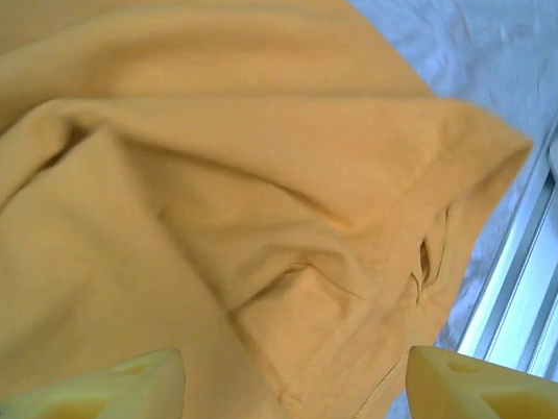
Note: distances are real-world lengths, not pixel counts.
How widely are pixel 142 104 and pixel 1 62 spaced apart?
5.0cm

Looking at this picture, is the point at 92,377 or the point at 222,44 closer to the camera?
the point at 92,377

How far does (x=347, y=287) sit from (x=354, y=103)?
0.251ft

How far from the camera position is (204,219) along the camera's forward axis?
0.154 meters

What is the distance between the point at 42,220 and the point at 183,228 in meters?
0.045

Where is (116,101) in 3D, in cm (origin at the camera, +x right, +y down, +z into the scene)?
(-5.5, -3.6, 13.9)

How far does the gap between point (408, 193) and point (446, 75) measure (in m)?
0.080

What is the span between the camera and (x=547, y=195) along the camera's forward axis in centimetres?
23.4

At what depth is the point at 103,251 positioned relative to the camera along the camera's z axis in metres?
0.131

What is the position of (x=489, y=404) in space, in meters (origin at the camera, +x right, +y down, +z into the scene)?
(0.036, 0.033, 0.067)

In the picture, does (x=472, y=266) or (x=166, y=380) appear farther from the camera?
(x=472, y=266)

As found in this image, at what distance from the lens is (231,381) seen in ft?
0.465

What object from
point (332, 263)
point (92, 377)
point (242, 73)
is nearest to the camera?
point (92, 377)

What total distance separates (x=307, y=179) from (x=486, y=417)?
0.115 meters

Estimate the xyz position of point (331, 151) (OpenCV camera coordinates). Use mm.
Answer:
(22, -24, 169)

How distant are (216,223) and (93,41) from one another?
0.258ft

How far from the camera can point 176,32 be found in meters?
0.159

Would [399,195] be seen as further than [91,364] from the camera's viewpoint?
Yes

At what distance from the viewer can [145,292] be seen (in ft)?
0.440

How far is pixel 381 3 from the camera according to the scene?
0.212 m

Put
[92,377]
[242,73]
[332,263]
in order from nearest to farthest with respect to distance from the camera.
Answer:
1. [92,377]
2. [332,263]
3. [242,73]

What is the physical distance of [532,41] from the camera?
0.785 ft

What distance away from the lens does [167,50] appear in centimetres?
16.1
